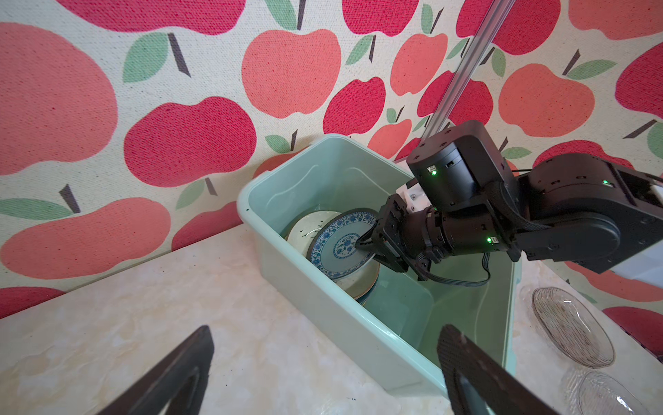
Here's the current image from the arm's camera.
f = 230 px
- Please report the left/right offset of the mint-green plastic bin located at 337,176 from the gripper. Reply in plain English.
- The sideways correction needed to align the end effector with the mint-green plastic bin located at 337,176 is 2.8 centimeters to the right.
- What's the z-distance of the mint-green plastic bin located at 337,176 from the camera? Reply in plain English.
- The estimated depth of the mint-green plastic bin located at 337,176 from the camera is 48.7 centimeters.
